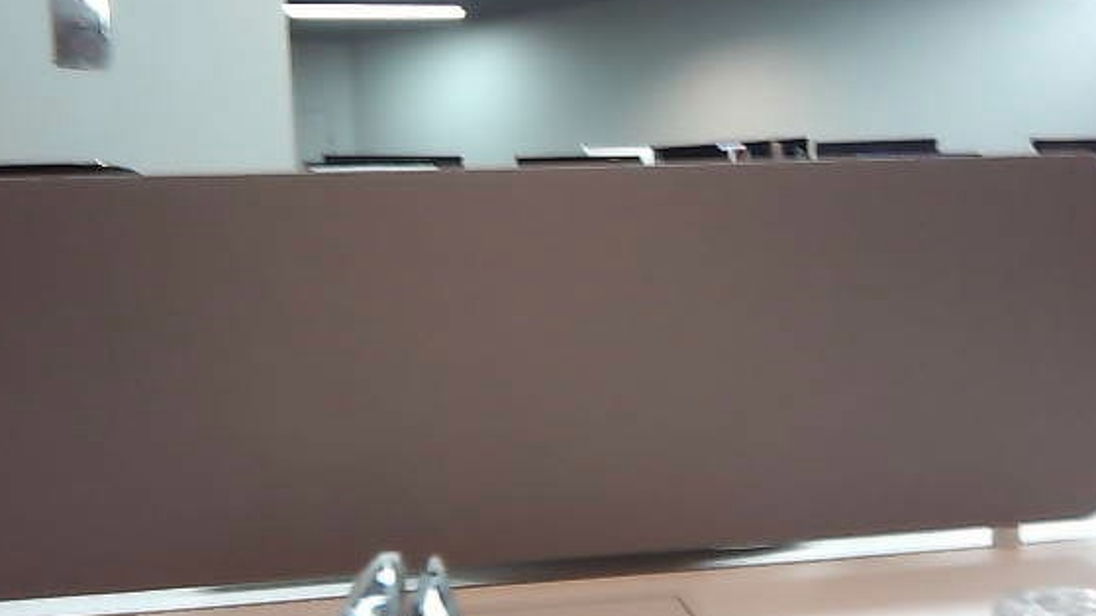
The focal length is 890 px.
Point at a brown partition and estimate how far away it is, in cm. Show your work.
Pixel: (481, 365)
Edges: (476, 174), (484, 566)
Size in pixels = sqrt((484 - 476)**2 + (566 - 174)**2) = 392 px
Physical size ~ 32.1 cm
Depth = focal length * physical size / size in pixels = 890 * 32.1 / 392 = 72.9 cm
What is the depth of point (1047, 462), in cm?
77.7
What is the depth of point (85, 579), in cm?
69.8
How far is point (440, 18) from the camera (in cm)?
423.5
